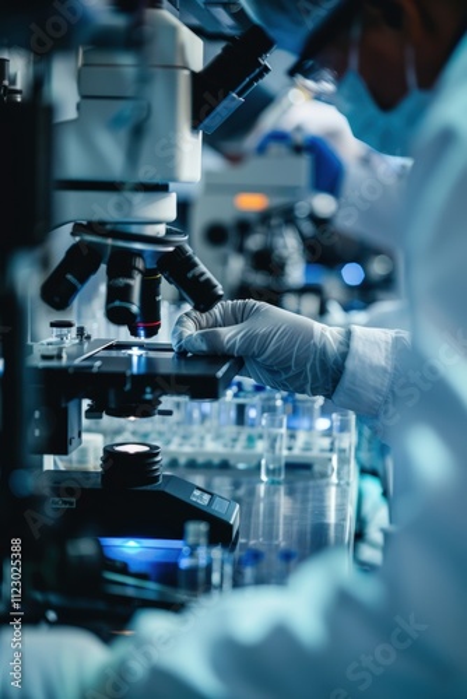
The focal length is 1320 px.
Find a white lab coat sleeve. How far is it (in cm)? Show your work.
Position in the image: (374, 375)
Opposite edges: (372, 428), (381, 329)
Apparent span = √((381 - 372)² + (428 - 329)²) = 99 px
Physical span ≈ 9.9 cm
Distance from the camera = focal length · physical span / apparent span = 1320 · 9.9 / 99 = 132.0 cm
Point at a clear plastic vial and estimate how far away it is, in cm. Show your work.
Position in the image: (195, 559)
Opposite edges: (193, 596), (196, 520)
Apparent span = √((196 - 193)² + (596 - 520)²) = 76 px
Physical span ≈ 6.7 cm
Distance from the camera = focal length · physical span / apparent span = 1320 · 6.7 / 76 = 116.4 cm
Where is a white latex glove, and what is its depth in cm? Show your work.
Position in the image: (269, 344)
Opposite edges: (178, 320), (343, 365)
Apparent span = √((343 - 178)² + (365 - 320)²) = 171 px
Physical span ≈ 17.4 cm
Distance from the camera = focal length · physical span / apparent span = 1320 · 17.4 / 171 = 134.3 cm
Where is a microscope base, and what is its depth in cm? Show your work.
Position in the image: (136, 508)
Opposite edges: (46, 499), (238, 517)
Apparent span = √((238 - 46)² + (517 - 499)²) = 193 px
Physical span ≈ 17.9 cm
Distance from the camera = focal length · physical span / apparent span = 1320 · 17.9 / 193 = 122.4 cm
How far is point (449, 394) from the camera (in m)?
1.004
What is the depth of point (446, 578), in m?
0.987
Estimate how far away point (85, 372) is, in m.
1.157
